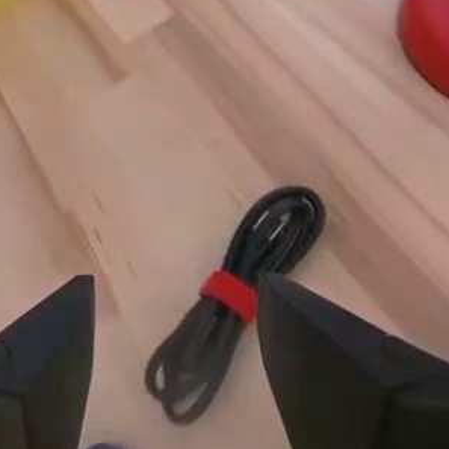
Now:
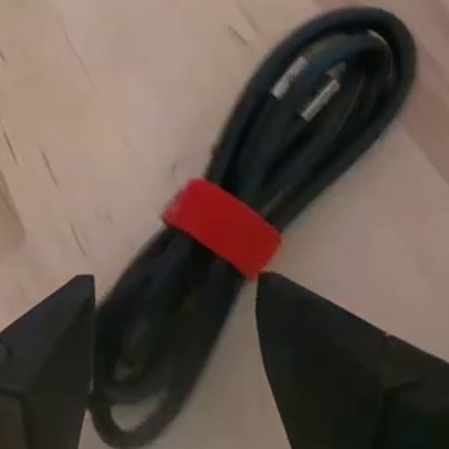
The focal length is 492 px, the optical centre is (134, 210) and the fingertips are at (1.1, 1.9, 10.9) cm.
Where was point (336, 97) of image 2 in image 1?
[285, 230]
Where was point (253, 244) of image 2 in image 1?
[249, 303]
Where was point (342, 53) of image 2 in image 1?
[288, 207]
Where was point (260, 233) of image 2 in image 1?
[253, 298]
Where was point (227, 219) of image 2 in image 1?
[235, 289]
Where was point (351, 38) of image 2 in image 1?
[293, 200]
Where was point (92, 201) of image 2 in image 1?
[158, 288]
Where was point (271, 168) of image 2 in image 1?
[254, 266]
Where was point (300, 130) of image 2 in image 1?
[267, 247]
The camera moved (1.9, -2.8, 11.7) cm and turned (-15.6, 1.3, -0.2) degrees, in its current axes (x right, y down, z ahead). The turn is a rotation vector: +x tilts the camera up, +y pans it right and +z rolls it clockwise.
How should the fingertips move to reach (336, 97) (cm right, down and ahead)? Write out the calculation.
Same point in image 1: (285, 230)
Lens distortion: small
With the camera's turn undone = (285, 230) rotated by (15.6, -1.3, 0.2) degrees = (277, 95)
Shift in x = 277 - 336 = -59 px
Pixels from centre = 277 - 134 = 143 px
Depth = (focal length · move right - pixels from centre · move ahead) / shift = (492 · 1.9 - 143 · 11.7) / (-59) = (934.8 - 1673.1) / (-59) = -738.3 / (-59) = 12.5 cm
Right of the camera = (x - centre x) · depth / focal length = (336 - 134) · 12.5 / 492 = 5.1 cm
Down from the camera = (y - centre y) · depth / focal length = (97 - 210) · 12.5 / 492 = -2.9 cm
Offset = (right, down, depth) - fingertips = (5.1, -2.9, 12.5) - (1.1, 1.9, 10.9) = (4.0, -4.8, 1.6) cm
Between the fingers? no
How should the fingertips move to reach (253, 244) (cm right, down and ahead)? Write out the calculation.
Same point in image 1: (249, 303)
Lens distortion: small
With the camera's turn undone = (249, 303) rotated by (15.6, -1.3, 0.2) degrees = (236, 168)
Shift in y = 168 - 244 = -76 px
Pixels from centre = 168 - 210 = -42 px
Depth = (focal length · move down - pixels from centre · move ahead) / shift = (492 · (-2.8) - (-42) · 11.7) / (-76) = (-1377.6 - (-491.4)) / (-76) = -886.2 / (-76) = 11.7 cm
Right of the camera = (x - centre x) · depth / focal length = (253 - 134) · 11.7 / 492 = 2.8 cm
Down from the camera = (y - centre y) · depth / focal length = (244 - 210) · 11.7 / 492 = 0.8 cm
Offset = (right, down, depth) - fingertips = (2.8, 0.8, 11.7) - (1.1, 1.9, 10.9) = (1.7, -1.1, 0.8) cm
Between the fingers? maybe
